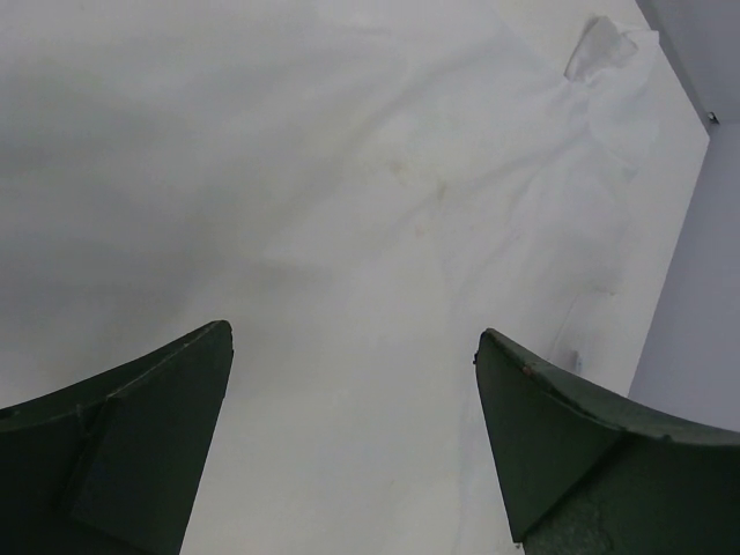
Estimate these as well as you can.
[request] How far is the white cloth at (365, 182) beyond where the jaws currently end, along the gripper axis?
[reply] Roughly 0.119 m ahead of the tips.
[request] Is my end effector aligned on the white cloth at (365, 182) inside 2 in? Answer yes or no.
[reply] Yes.
